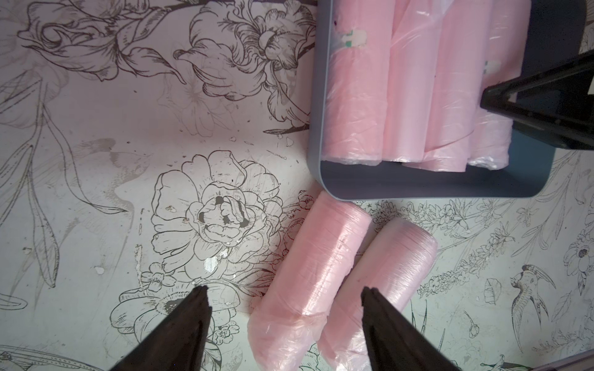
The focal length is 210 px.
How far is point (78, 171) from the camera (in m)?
0.145
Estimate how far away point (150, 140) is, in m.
0.154
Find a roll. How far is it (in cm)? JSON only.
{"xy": [287, 320], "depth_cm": 15.6}
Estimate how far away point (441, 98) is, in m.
0.161
